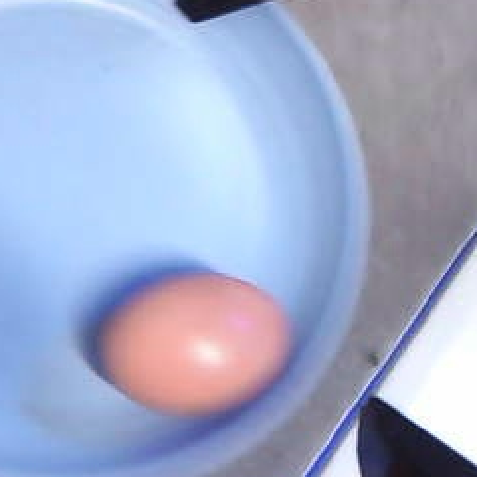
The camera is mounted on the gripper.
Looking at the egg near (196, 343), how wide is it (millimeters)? About 60 mm
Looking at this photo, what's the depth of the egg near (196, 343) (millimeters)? About 268 mm
